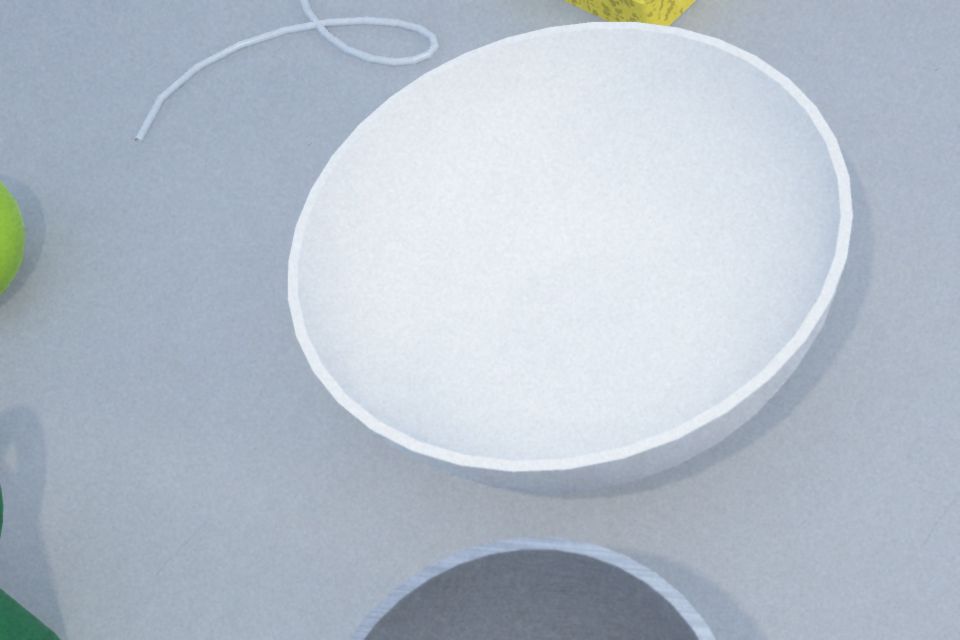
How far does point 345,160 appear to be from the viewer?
0.414 meters

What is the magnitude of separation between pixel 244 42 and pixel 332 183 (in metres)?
0.162

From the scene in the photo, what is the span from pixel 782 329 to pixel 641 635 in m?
0.105

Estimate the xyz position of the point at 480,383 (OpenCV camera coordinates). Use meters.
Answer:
(0.000, 0.020, 0.420)

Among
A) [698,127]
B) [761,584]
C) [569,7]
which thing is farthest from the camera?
[569,7]

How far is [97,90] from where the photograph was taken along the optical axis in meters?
0.557

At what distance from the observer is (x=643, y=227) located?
439mm

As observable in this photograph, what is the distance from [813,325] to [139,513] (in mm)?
219

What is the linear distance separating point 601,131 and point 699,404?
99 mm

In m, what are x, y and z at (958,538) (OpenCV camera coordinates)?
(0.127, 0.058, 0.360)

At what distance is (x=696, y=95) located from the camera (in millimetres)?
418

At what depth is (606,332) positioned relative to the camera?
1.382ft

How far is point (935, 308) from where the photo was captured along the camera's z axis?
0.403m

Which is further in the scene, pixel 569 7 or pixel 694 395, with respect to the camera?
pixel 569 7

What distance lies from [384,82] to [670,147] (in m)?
0.135

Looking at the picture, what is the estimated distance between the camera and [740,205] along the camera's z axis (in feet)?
1.367

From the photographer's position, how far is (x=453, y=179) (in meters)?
0.440

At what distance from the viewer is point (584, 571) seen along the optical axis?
30.5 centimetres

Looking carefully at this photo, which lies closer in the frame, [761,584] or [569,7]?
[761,584]

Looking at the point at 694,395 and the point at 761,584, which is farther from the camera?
the point at 694,395

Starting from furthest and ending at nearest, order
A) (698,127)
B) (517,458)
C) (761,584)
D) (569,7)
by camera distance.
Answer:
(569,7)
(698,127)
(517,458)
(761,584)

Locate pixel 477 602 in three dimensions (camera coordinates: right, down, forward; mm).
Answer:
(-1, 66, 319)

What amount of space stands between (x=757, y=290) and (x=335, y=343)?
12.6 cm
